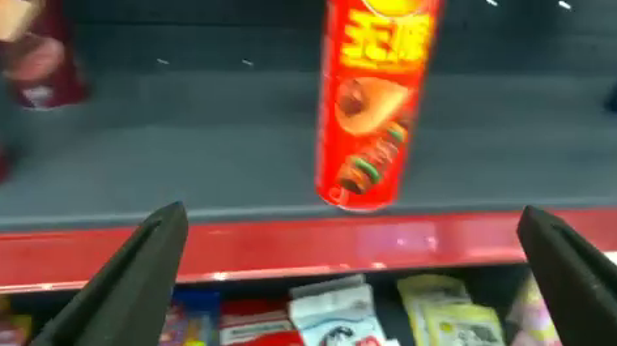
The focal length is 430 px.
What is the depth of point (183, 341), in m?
0.654
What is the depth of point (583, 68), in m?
0.611
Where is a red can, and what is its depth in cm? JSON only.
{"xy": [381, 26], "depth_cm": 23.3}
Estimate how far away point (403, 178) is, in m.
0.359
